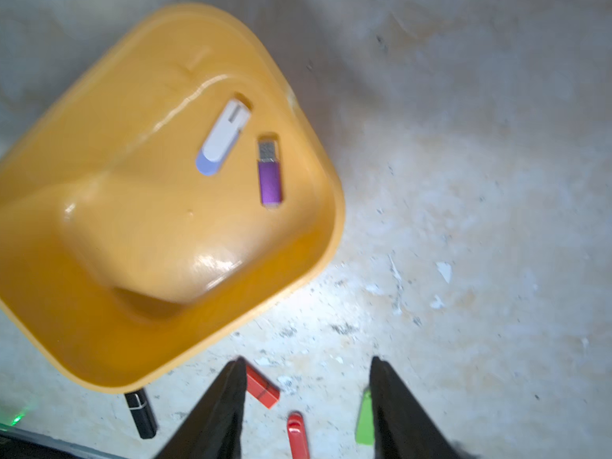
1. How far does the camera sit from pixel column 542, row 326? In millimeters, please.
244
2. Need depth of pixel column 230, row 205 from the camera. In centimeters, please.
22.1
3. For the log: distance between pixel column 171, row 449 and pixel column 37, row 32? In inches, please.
11.6
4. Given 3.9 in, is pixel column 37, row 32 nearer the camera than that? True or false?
False
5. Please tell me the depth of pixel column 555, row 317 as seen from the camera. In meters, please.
0.242
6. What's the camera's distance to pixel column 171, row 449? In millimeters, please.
59
